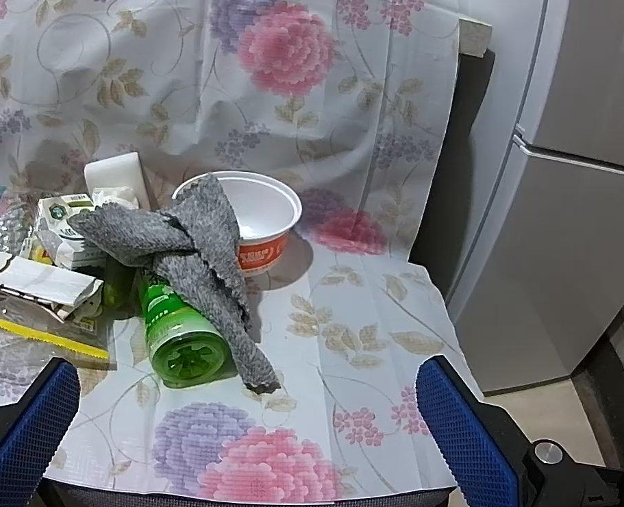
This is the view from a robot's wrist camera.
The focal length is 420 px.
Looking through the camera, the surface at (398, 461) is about 311 millimeters away.
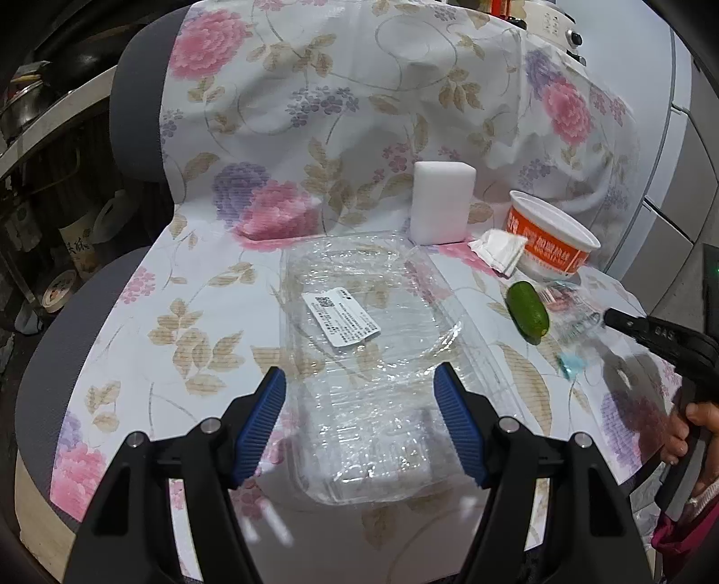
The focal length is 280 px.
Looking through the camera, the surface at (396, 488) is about 126 millimeters away.
